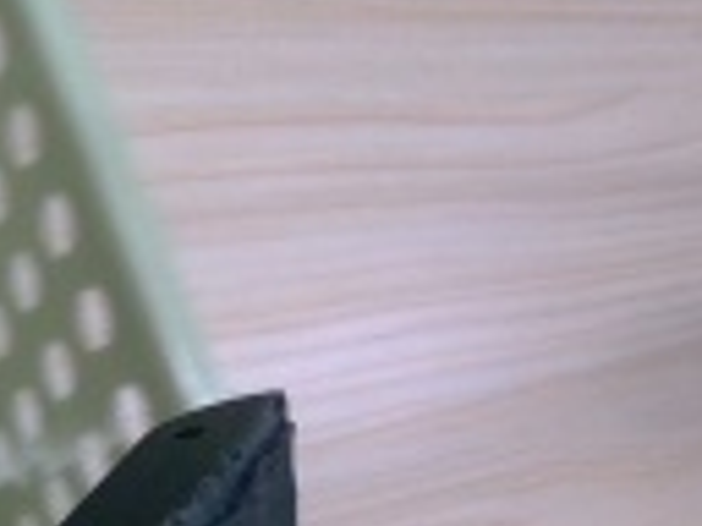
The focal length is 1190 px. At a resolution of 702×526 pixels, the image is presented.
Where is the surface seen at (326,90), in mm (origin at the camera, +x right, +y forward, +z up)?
(-5, 315, 43)

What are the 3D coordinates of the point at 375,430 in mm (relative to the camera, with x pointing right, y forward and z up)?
(6, 268, -37)

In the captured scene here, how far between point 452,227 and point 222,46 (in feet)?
0.232

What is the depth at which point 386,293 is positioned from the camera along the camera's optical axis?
0.289 m

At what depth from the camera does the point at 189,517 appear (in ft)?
0.265

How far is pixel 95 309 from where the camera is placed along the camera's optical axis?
17.2 cm

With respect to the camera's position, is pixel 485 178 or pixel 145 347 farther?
pixel 485 178

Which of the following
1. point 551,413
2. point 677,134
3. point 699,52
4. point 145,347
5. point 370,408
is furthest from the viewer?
point 699,52

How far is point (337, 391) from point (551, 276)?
0.078 meters

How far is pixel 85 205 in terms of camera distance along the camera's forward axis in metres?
0.171

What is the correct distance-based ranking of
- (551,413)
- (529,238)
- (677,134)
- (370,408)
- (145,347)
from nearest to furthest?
(145,347) < (370,408) < (551,413) < (529,238) < (677,134)

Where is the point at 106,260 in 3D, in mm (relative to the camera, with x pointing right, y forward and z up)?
(-31, 168, 0)

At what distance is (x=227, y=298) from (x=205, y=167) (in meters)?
0.034

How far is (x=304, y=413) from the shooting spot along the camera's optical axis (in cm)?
26.2

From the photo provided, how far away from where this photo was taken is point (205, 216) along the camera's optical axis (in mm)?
278

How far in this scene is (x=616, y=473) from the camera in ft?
0.954

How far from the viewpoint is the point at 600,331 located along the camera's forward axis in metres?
0.314

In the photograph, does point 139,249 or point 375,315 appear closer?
point 139,249

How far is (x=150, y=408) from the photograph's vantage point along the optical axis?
16.2cm

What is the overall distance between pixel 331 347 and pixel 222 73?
0.074 metres

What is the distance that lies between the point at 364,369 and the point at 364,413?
11 mm

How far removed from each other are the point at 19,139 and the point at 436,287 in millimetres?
133

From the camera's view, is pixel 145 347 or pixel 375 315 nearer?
pixel 145 347
